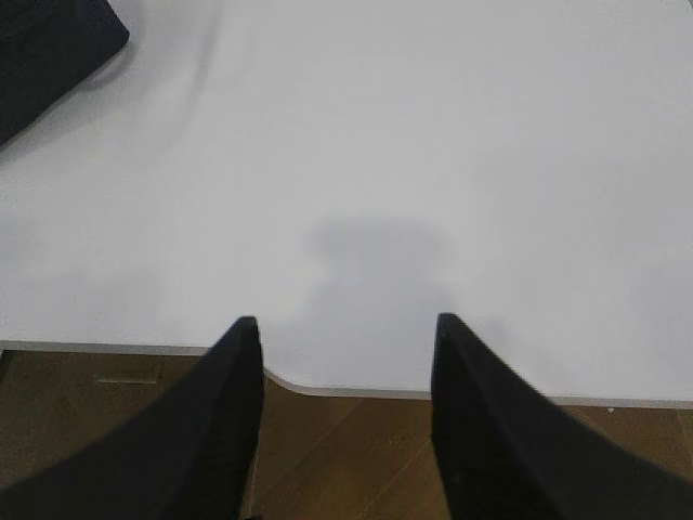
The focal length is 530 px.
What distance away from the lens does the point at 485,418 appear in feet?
0.27

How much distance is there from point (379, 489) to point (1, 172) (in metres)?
0.81

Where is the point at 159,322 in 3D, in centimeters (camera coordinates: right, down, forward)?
(-13.0, 5.6, 36.8)

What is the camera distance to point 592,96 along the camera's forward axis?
49.7 cm

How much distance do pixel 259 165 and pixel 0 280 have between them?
207 mm

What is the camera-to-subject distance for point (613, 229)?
41.3 centimetres

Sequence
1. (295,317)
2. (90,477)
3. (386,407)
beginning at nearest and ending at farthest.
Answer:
(90,477) < (295,317) < (386,407)

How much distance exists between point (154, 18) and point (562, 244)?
455 mm

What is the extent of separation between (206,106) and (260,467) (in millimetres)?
743

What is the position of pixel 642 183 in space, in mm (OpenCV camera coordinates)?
(241, -46, 439)

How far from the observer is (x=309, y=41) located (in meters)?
0.54

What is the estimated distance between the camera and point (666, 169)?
0.45m

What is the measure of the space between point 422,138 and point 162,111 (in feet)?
0.77

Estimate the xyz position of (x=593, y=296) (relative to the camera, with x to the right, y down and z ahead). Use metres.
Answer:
(0.175, 0.040, 0.381)

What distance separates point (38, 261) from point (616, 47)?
21.96 inches

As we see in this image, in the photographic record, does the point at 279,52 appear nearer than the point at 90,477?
No

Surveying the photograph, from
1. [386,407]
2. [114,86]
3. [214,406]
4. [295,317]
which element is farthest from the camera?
[386,407]

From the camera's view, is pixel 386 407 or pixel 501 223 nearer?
pixel 501 223

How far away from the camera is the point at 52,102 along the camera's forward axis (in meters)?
0.47

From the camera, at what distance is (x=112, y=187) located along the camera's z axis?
432 millimetres

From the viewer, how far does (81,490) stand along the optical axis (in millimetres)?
62

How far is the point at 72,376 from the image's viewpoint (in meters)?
1.07
